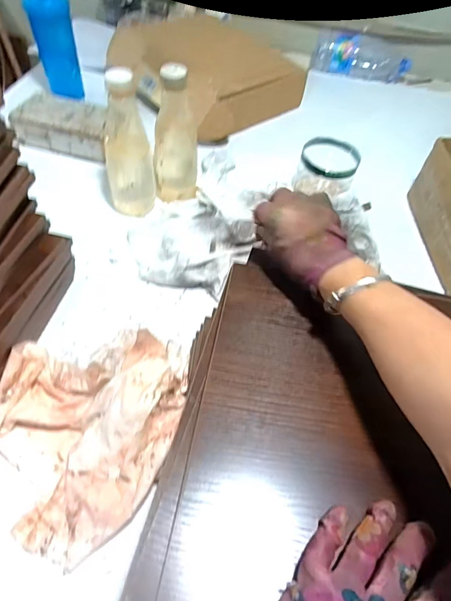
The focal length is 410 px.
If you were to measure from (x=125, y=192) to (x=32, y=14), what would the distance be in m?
0.477

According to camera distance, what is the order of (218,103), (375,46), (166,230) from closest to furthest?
1. (166,230)
2. (218,103)
3. (375,46)

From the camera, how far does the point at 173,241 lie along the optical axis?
2.154 ft

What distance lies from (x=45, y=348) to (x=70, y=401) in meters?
0.087

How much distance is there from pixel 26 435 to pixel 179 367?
0.637ft

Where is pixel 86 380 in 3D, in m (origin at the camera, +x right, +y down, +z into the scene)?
(-0.169, 0.097, 0.496)

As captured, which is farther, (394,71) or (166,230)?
(394,71)

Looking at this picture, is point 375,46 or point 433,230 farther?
point 375,46

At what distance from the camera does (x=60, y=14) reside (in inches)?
32.58

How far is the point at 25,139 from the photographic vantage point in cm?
82.8

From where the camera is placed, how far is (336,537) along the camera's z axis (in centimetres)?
29.5

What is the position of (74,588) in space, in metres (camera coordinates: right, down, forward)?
(-0.146, 0.279, 0.397)

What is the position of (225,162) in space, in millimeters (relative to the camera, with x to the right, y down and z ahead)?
(1, -277, 825)

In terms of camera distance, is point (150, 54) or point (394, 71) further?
point (394, 71)

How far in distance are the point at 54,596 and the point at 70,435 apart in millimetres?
154

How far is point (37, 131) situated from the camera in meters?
0.811

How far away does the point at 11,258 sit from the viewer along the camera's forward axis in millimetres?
487

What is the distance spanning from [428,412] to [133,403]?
294 mm

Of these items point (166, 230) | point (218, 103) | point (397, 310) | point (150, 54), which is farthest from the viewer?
point (150, 54)

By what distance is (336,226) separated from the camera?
43.6 centimetres

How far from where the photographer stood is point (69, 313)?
597 mm

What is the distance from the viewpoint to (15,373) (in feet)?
1.635

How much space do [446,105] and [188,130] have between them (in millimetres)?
838
